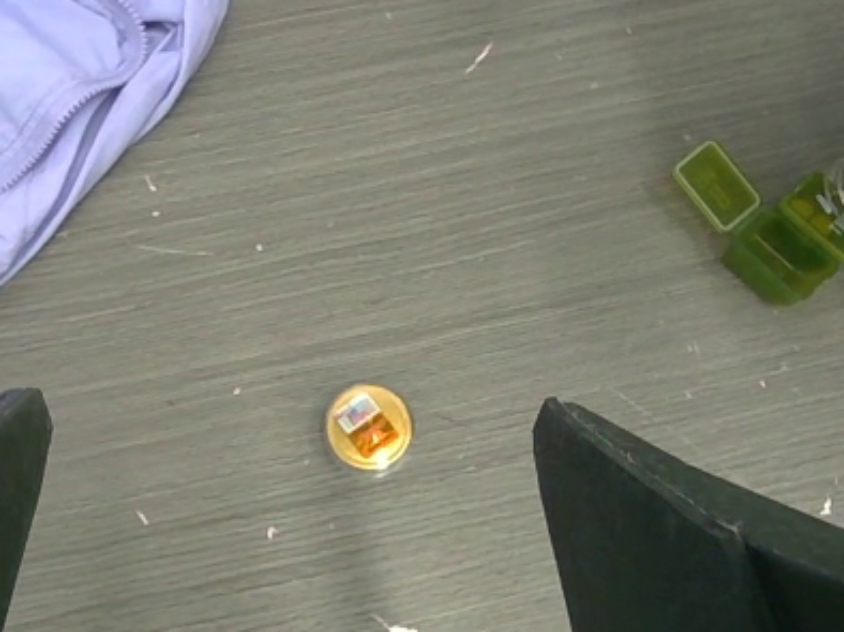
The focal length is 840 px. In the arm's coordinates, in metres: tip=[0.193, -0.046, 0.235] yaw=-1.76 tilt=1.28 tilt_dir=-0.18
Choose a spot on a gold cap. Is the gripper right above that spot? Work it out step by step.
Gold cap: at (369, 427)
Going straight down, the gripper lands at: (313, 556)
Offset right in the picture ≈ 0.025 m
Offset up in the picture ≈ 0.053 m
Picture right, in the arm's axes = (cos(yaw), sin(yaw)) = (cos(-1.76), sin(-1.76)) = (-0.188, -0.982)
Picture up, in the arm's axes = (-sin(yaw), cos(yaw)) = (0.982, -0.188)
Move = offset right × picture right + offset up × picture up = 0.025 × (-0.188, -0.982) + 0.053 × (0.982, -0.188) = (0.047, -0.035) m
Goal = tip + move = (0.193, -0.046) + (0.047, -0.035) = (0.240, -0.081) m
Distance to move = √(0.047² + (-0.035)²) = 0.059 m
Lined up (within 0.02 m)? 0.059 ≥ 0.02, so no
